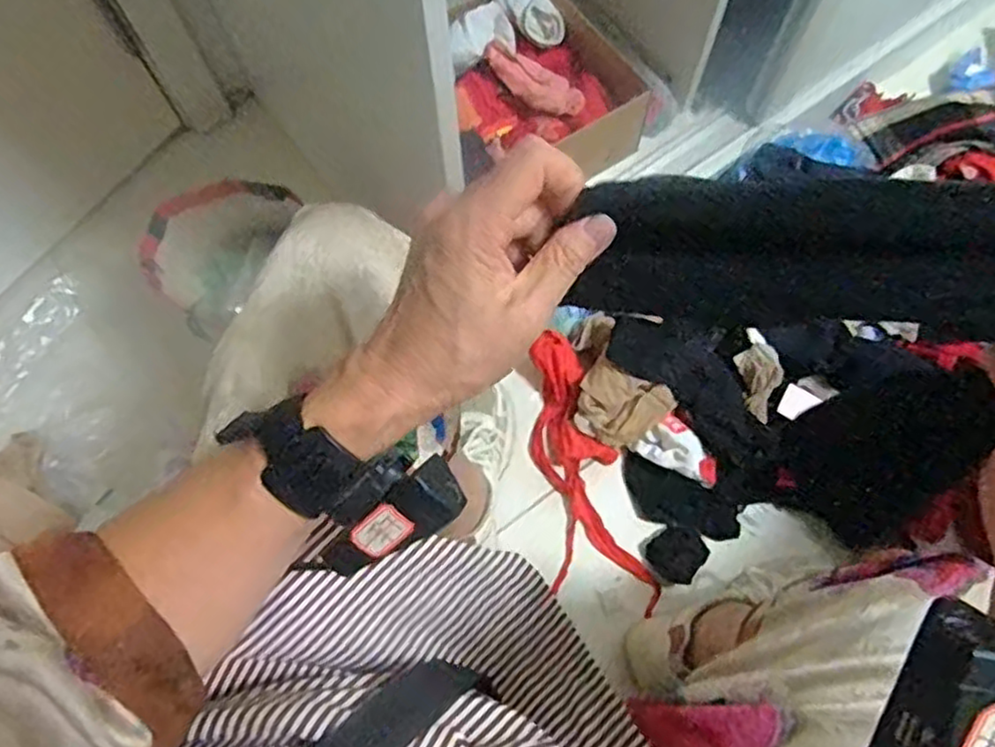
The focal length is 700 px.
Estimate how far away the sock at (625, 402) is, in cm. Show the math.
Opposite edges: (586, 372), (671, 413)
Physical span ≈ 11.8 cm
Span in the image = sqrt((671 - 586)^2 + (413 - 372)^2) = 94 px
Depth = focal length * physical span / span in the image = 700 * 11.8 / 94 = 87.9 cm
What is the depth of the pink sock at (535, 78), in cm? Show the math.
Opposite edges: (484, 55), (582, 109)
Physical span ≈ 14.4 cm
Span in the image = sqrt((582 - 484)^2 + (109 - 55)^2) = 112 px
Depth = focal length * physical span / span in the image = 700 * 14.4 / 112 = 90.0 cm
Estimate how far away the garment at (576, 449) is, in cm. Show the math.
Opposite edges: (556, 333), (645, 617)
Physical span ≈ 37.3 cm
Span in the image = sqrt((645 - 556)^2 + (617 - 333)^2) = 298 px
Depth = focal length * physical span / span in the image = 700 * 37.3 / 298 = 87.6 cm
